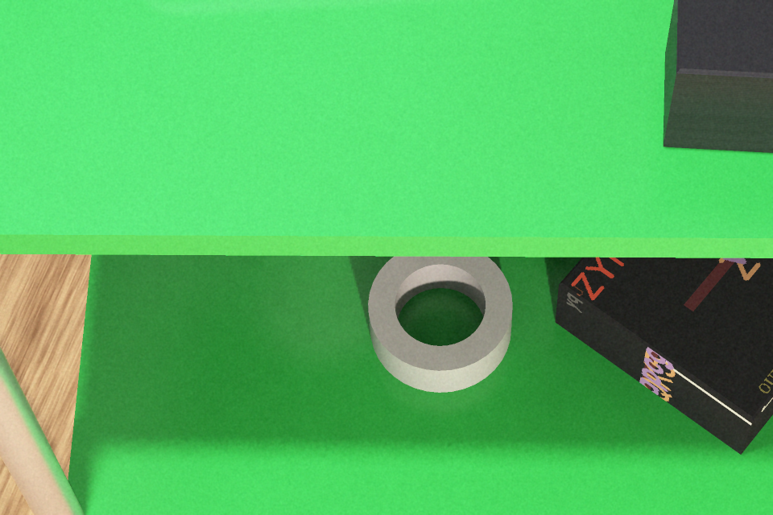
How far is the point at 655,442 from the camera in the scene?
0.678m

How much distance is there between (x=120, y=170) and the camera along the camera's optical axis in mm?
490

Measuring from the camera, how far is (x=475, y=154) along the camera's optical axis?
0.489 meters

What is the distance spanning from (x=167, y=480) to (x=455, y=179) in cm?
23.5

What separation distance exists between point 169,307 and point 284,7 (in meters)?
0.221

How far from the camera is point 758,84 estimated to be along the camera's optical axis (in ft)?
1.504

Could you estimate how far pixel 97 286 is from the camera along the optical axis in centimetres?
71.4

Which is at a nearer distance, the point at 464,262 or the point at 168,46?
the point at 168,46

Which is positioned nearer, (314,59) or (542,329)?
(314,59)

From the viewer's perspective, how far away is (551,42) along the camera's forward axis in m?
0.504

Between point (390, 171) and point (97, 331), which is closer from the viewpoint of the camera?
point (390, 171)

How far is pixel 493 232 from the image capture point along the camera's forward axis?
0.479 meters

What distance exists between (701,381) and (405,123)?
204 millimetres

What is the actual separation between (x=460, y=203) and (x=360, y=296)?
0.751 feet

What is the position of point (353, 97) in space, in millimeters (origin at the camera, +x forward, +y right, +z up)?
(498, -9, 41)

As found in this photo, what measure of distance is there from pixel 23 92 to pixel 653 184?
163 millimetres

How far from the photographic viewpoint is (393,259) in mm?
693

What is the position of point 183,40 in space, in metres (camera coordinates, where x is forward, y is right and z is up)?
(0.508, -0.053, 0.057)

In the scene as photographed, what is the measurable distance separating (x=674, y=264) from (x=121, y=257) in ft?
0.665

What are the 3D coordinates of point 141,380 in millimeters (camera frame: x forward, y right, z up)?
(696, -88, -44)

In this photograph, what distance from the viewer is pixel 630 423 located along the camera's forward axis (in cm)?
68.2
